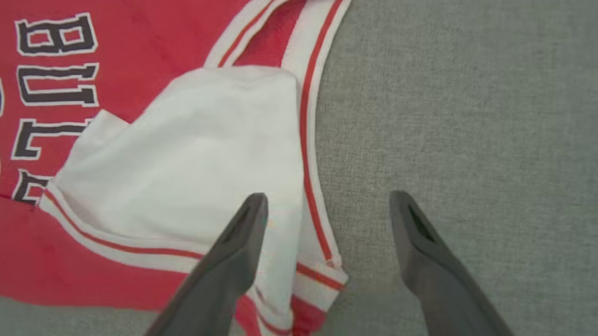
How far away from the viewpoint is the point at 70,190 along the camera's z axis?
0.532ft

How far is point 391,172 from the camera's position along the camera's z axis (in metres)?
0.15

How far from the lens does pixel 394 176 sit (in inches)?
5.74

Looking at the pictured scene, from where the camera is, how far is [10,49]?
0.681 feet

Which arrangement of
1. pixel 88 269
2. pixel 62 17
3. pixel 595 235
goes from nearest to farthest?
pixel 595 235, pixel 88 269, pixel 62 17

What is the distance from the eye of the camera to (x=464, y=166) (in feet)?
0.46

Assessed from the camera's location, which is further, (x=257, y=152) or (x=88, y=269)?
(x=88, y=269)

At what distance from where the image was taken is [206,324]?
0.07m

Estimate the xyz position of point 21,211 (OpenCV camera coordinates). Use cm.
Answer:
(-16.5, 2.6, 18.8)

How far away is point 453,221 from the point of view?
0.454 ft

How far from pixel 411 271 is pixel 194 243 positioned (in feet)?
0.35

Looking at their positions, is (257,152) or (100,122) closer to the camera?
(257,152)

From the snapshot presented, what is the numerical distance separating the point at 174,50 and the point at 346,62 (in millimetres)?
95

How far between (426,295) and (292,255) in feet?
0.22

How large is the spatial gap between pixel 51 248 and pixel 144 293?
63mm

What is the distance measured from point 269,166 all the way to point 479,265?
0.10 meters

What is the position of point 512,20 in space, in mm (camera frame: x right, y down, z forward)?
(102, -71, 144)

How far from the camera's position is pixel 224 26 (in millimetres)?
168

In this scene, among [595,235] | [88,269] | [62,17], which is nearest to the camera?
[595,235]

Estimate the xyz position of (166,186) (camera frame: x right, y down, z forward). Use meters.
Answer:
(-0.063, 0.009, 0.153)

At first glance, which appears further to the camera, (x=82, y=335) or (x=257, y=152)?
(x=82, y=335)

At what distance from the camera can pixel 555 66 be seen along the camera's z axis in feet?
0.45

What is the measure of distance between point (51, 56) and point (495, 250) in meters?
0.27
